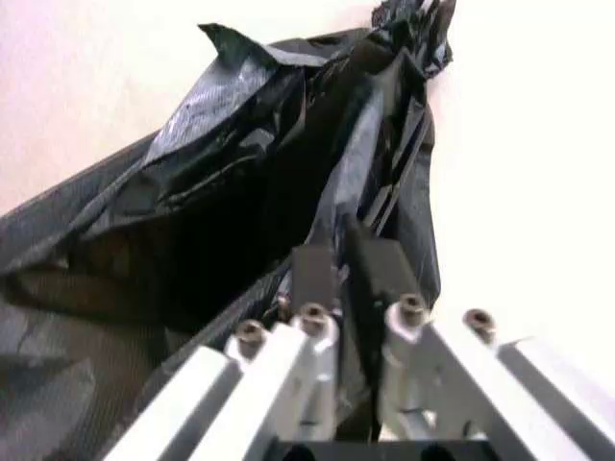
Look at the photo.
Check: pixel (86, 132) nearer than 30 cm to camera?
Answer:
No
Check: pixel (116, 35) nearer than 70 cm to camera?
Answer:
Yes
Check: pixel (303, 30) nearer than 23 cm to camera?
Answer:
No
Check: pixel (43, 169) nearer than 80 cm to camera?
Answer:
Yes
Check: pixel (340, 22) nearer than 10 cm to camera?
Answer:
No
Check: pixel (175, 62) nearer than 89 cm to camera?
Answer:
Yes
